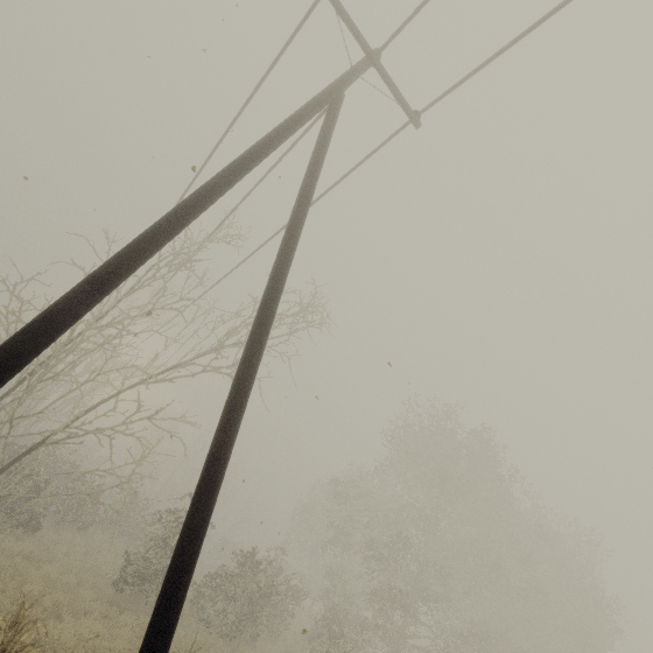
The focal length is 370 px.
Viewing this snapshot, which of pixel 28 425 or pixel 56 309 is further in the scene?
pixel 28 425

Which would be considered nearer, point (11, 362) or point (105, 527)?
point (11, 362)

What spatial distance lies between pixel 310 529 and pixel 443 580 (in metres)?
17.4

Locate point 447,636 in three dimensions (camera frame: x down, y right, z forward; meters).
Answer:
(16.41, 6.41, 19.03)

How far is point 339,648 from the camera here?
16040 millimetres

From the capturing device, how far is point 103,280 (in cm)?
373

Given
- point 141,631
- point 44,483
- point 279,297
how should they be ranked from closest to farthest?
1. point 279,297
2. point 141,631
3. point 44,483

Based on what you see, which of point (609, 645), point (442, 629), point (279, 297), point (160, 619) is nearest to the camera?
point (160, 619)

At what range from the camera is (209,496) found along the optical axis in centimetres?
387

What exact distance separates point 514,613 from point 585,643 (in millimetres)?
3938

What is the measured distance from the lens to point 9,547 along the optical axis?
12.9 m

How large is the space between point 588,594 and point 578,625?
247 cm

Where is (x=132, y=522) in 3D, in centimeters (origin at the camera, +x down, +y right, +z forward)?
(1313, -1292, 2479)

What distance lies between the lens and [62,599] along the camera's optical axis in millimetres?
11140

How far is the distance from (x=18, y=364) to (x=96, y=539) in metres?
24.1

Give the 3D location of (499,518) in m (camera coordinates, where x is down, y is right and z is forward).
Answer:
(12.69, 11.47, 23.94)

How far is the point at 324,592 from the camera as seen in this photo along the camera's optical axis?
24.6 m

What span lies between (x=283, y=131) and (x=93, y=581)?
56.1 ft

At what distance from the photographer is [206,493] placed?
3.87 m

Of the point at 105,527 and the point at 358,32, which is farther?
the point at 105,527

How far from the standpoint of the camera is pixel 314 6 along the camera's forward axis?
6.99 metres

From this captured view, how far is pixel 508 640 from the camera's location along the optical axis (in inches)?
837
